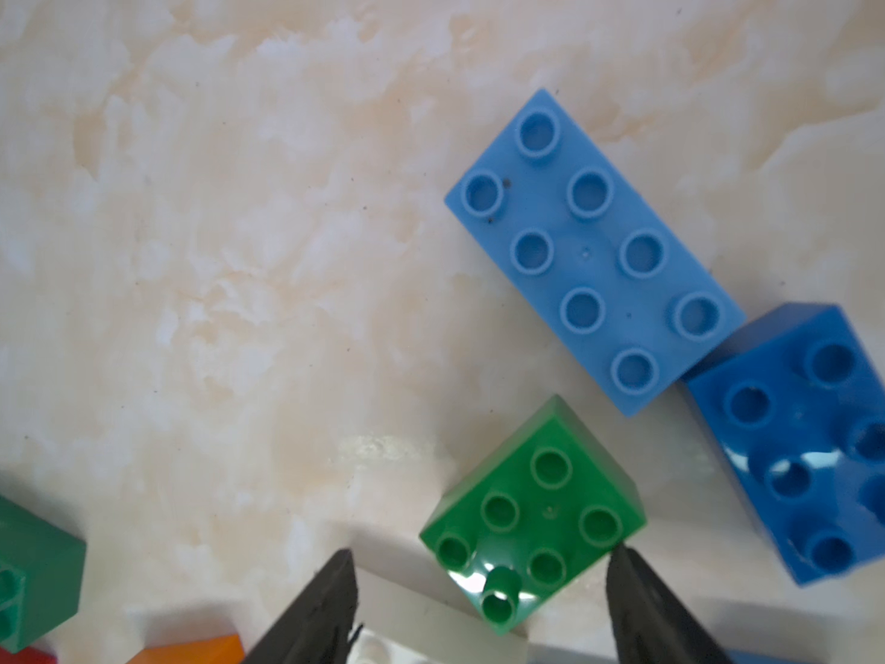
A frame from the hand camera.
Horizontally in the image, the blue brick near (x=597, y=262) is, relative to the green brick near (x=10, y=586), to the right.
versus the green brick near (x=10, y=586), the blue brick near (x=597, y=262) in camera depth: closer
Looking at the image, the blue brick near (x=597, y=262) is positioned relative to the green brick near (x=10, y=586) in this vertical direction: up.
